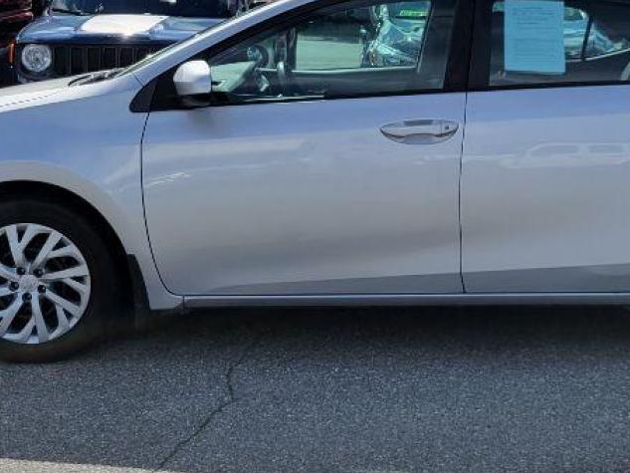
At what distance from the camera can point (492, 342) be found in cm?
501

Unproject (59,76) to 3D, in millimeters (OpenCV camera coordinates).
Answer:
(-2007, -1267, 9103)

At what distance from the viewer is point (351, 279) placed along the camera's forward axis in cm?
464

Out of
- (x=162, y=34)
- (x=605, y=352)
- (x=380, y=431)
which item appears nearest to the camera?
(x=380, y=431)

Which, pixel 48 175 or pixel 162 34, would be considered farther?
pixel 162 34

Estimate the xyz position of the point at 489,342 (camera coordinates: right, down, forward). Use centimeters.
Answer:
(77, 46, 501)

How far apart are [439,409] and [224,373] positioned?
3.05ft

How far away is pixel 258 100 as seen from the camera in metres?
4.64

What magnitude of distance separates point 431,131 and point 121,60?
486cm

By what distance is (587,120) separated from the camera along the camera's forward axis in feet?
14.7

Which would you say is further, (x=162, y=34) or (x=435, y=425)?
(x=162, y=34)

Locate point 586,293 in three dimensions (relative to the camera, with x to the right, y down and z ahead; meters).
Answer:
(1.12, 0.23, 4.64)

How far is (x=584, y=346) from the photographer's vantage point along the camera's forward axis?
16.3 feet

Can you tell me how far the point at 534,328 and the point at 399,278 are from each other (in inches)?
35.9

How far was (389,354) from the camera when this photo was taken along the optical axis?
16.0 feet

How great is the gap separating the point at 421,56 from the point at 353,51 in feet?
0.95

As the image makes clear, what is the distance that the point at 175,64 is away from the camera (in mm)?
4669

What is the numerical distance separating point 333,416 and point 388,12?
167 centimetres

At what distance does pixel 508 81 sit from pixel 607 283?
36.2 inches

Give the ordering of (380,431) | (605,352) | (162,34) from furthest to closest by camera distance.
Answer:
(162,34) → (605,352) → (380,431)

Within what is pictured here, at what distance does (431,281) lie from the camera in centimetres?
462

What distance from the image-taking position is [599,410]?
4228 millimetres

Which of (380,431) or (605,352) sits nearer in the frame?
(380,431)
